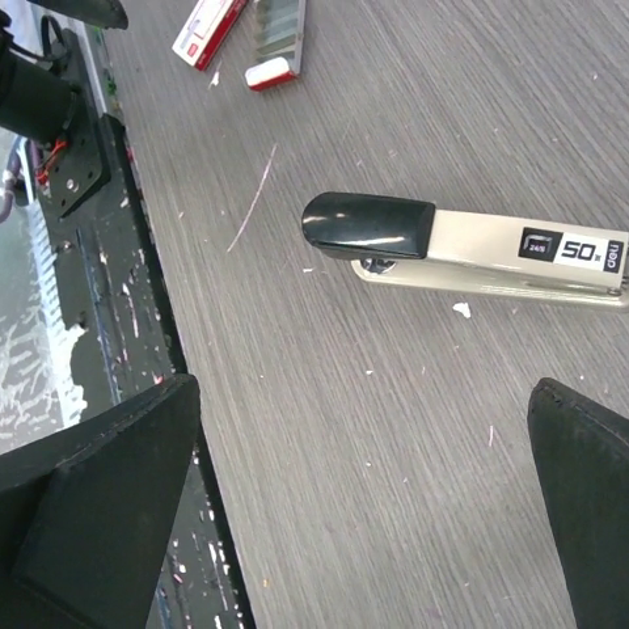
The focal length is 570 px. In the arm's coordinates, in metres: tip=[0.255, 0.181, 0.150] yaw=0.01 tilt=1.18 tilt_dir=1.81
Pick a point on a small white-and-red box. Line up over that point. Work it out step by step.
Small white-and-red box: at (202, 38)
Where the gripper would land: (507, 421)
Error right in the picture: about -0.211 m
Error up in the picture: about 0.292 m
Picture right, in the arm's axes = (cos(yaw), sin(yaw)) = (cos(0.01), sin(0.01)) = (1.000, 0.010)
Picture up, in the arm's axes = (-sin(yaw), cos(yaw)) = (-0.010, 1.000)
Move = error right * picture right + error up * picture up = -0.211 * (1.000, 0.010) + 0.292 * (-0.010, 1.000) = (-0.214, 0.290) m
New position = tip + move = (0.255, 0.181) + (-0.214, 0.290) = (0.041, 0.471) m
Length of the move = sqrt((-0.214)^2 + 0.290^2) = 0.360 m
Lined up before the move (within 0.02 m)? 0.360 >= 0.02, so no
